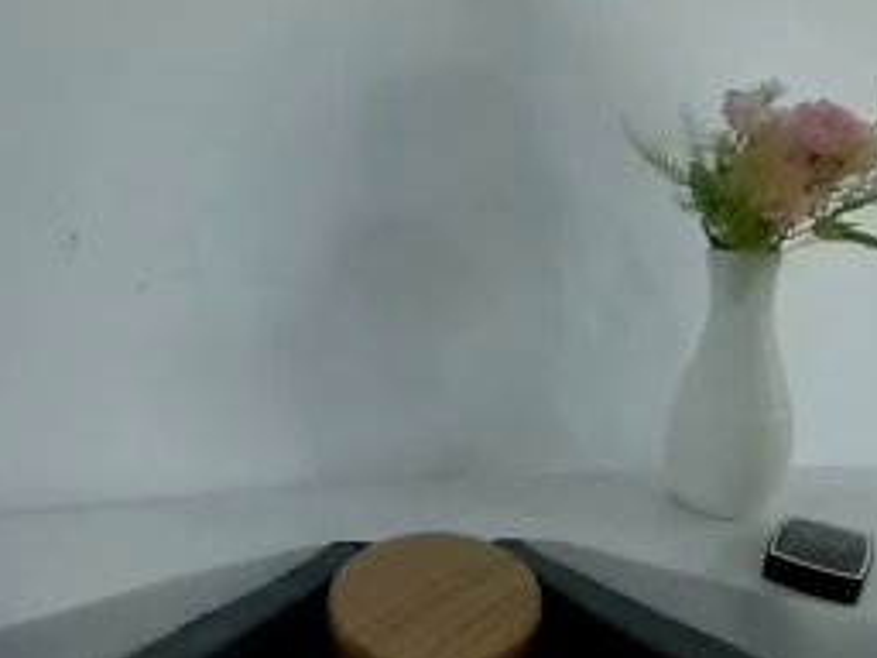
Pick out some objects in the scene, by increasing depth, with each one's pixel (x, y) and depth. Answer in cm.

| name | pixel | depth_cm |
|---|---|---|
| small black box | [823, 560] | 24.2 |
| white vase | [731, 433] | 32.5 |

